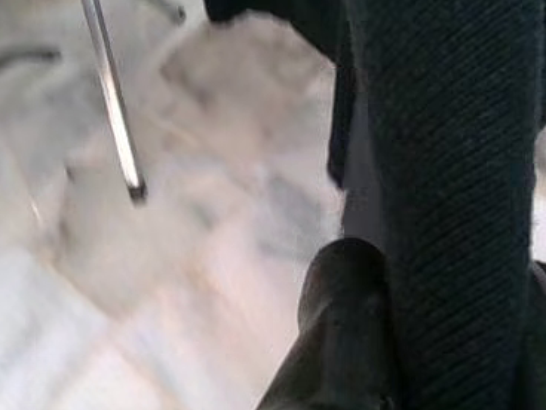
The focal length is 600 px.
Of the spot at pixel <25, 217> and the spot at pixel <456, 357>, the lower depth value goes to the spot at pixel <456, 357>.
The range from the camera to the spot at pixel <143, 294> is 0.896 m.
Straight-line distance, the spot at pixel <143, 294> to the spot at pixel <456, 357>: 0.872 m.
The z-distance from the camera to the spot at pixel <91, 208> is 1.011 m.
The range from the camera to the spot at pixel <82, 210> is 1.013 m.
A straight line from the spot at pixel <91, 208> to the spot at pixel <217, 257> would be 0.251 m long.
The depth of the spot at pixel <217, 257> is 0.905 m.
